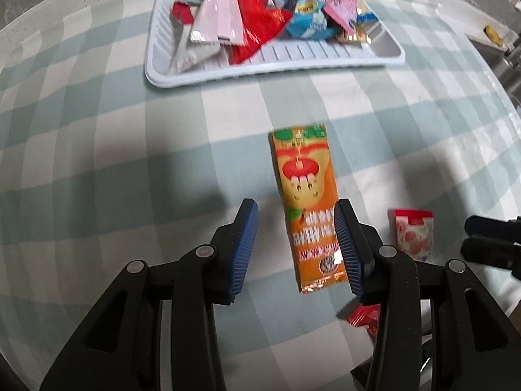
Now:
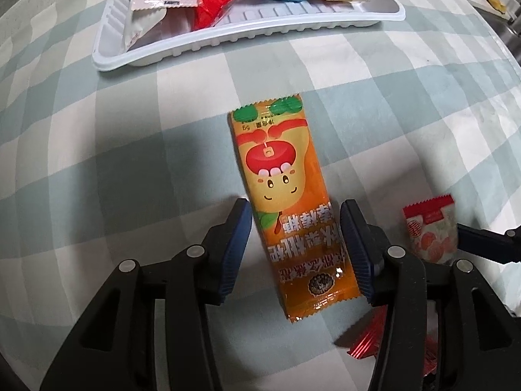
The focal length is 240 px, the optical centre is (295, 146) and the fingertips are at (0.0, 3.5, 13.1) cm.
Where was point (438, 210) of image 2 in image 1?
[420, 218]
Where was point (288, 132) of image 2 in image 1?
[314, 152]
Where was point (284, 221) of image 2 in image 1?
[306, 215]
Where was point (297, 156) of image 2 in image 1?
[319, 170]
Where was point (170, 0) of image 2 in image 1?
[222, 36]
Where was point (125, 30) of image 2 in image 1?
[177, 53]
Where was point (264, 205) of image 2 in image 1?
[294, 203]
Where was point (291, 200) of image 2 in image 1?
[313, 201]
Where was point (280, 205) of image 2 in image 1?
[305, 204]
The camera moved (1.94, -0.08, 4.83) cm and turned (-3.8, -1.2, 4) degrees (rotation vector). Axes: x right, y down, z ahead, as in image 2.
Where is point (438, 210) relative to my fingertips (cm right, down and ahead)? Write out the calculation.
Match in image 1: (420, 218)
Lens distortion: large, but it mostly cancels out here
Corrected for the turn = (420, 218) rotated by (3.8, 1.2, -4) degrees = (429, 193)
Disparity in y = 193 − 210 = -17 px
Pixels from centre = 193 − 146 = 47 px
Depth = (focal length × move down − pixels from centre × move ahead) / disparity = (240 × (-0.08) − 47 × 4.83) / (-17) = (-19.2 − 227.01) / (-17) = -246.21 / (-17) = 14.5 cm
Right of the camera ≈ 10.3 cm
Down from the camera ≈ 4.6 cm
Offset = (right, down, depth) − fingertips = (10.3, 4.6, 14.5) − (0.0, 3.5, 13.1) = (10.3, 1.1, 1.4) cm
Between the fingers? no
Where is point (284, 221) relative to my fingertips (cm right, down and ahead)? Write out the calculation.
Match in image 1: (306, 215)
Lens distortion: small
Corrected for the turn = (306, 215) rotated by (3.8, 1.2, -4) degrees = (315, 197)
Disparity in x = 315 − 284 = 31 px
Pixels from centre = 315 − 295 = 20 px
Depth = (focal length × move right − pixels from centre × move ahead) / disparity = (240 × 1.94 − 20 × 4.83) / 31 = (465.6 − 96.6) / 31 = 369 / 31 = 11.9 cm
Right of the camera ≈ -0.5 cm
Down from the camera ≈ 3.9 cm
Offset = (right, down, depth) − fingertips = (-0.5, 3.9, 11.9) − (0.0, 3.5, 13.1) = (-0.5, 0.4, -1.2) cm
Between the fingers? yes
